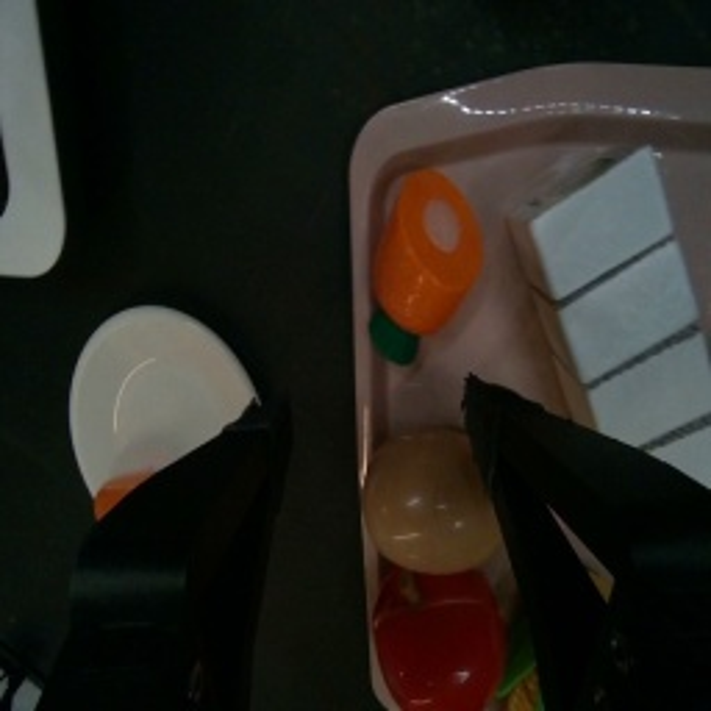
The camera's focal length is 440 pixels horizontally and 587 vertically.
Operator: From this vantage point, how far off is the white block at (626, 279)?
A) 26.9 cm
B) 13.6 cm
Robot: B) 13.6 cm
Operator: I need the actual distance from the white plate at (156, 390) to pixel (376, 395), not the on-screen one.
A) 20.7 cm
B) 10.6 cm
Robot: B) 10.6 cm
Operator: Which is the far one, the pink tray at (504, 126) or the white plate at (156, 390)?
A) the white plate
B) the pink tray
Robot: A) the white plate
